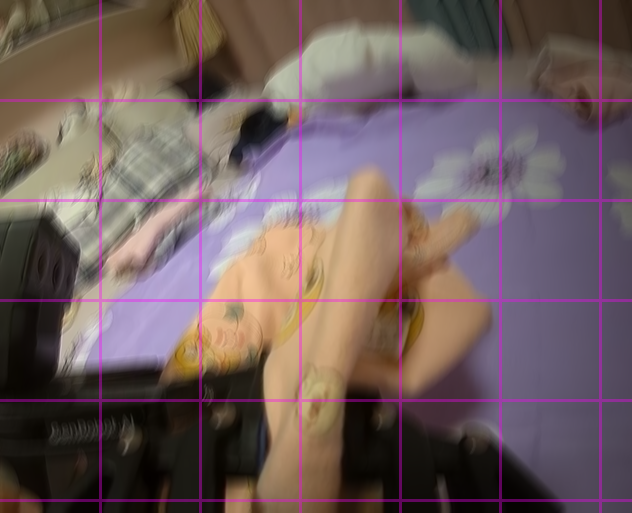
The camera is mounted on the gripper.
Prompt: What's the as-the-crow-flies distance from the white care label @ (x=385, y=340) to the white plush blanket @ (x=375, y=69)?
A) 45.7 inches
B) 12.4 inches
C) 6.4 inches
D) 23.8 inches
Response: D)

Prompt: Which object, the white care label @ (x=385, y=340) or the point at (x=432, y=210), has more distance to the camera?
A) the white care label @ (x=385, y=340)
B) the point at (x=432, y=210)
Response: B)

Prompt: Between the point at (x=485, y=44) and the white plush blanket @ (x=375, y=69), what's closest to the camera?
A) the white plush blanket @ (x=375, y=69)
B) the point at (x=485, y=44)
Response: A)

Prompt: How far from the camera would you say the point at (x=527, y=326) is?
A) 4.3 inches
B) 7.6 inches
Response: B)

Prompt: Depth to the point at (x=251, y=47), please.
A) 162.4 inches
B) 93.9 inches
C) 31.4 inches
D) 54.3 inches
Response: D)

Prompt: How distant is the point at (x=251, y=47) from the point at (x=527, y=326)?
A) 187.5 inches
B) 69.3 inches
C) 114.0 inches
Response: B)

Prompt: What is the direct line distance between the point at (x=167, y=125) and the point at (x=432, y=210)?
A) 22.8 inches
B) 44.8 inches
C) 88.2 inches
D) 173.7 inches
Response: B)

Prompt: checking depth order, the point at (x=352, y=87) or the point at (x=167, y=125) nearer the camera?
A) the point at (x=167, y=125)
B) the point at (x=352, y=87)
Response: B)

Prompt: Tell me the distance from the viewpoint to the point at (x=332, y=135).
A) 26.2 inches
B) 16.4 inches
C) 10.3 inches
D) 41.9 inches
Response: A)

